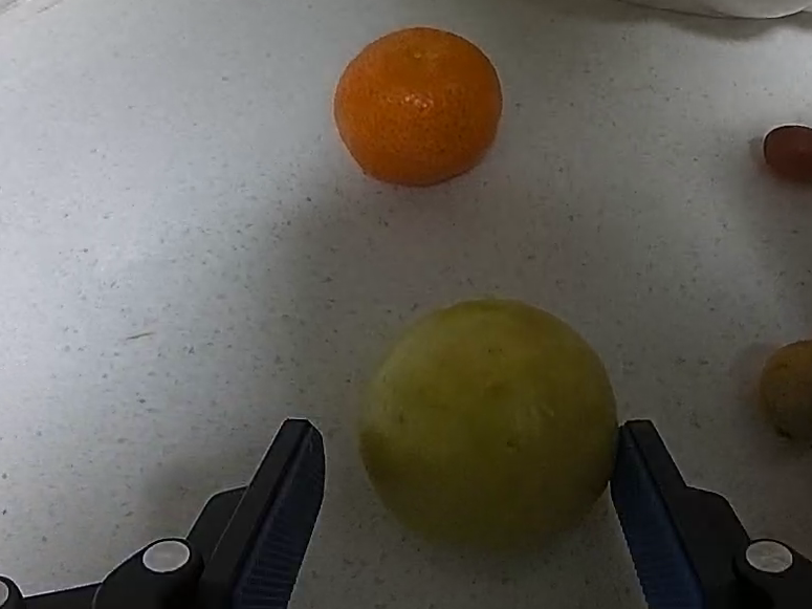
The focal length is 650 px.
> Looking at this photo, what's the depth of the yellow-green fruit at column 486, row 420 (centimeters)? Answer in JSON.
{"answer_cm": 9.8}
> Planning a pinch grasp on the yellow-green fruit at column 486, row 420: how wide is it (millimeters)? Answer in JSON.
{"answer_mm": 44}
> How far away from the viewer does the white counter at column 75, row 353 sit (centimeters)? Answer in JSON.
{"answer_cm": 14.9}
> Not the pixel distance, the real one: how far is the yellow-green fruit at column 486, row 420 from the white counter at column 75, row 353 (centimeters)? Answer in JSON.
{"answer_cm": 11.9}
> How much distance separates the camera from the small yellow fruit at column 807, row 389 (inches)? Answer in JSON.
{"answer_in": 4.9}
